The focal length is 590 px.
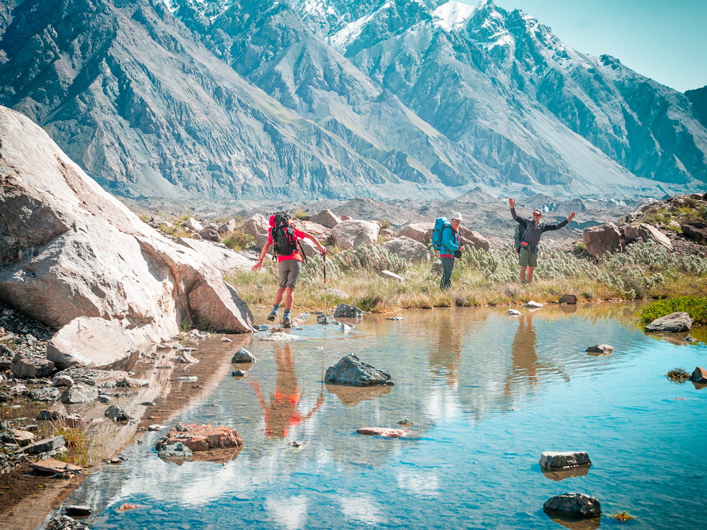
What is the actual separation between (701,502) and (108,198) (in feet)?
27.0

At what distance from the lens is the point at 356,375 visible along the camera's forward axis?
6.25 m

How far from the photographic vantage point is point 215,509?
3451mm

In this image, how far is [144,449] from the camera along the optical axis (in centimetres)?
431

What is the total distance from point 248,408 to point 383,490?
1.97 metres

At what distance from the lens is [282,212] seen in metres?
10.8

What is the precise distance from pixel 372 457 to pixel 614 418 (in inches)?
88.2

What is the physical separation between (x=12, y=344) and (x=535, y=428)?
542 cm

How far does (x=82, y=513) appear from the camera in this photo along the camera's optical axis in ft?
11.0

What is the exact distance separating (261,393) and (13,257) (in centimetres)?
357

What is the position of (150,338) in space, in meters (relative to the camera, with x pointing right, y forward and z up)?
(-2.70, 7.86, -0.97)

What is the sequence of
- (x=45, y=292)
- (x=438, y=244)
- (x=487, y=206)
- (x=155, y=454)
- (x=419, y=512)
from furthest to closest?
(x=487, y=206), (x=438, y=244), (x=45, y=292), (x=155, y=454), (x=419, y=512)

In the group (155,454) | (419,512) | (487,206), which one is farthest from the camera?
(487,206)

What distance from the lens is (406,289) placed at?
13670 millimetres

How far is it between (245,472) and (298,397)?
179 centimetres

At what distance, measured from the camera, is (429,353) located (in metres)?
7.92

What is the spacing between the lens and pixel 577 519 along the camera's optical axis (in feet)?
11.0

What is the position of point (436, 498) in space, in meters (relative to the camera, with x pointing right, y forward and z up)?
(0.51, 3.62, -1.42)

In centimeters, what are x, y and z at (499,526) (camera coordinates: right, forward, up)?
(81, 330, -145)

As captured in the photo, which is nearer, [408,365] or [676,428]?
[676,428]

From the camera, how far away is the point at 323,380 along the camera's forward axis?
6.44m

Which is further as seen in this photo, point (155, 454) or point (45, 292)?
point (45, 292)

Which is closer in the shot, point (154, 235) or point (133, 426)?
point (133, 426)
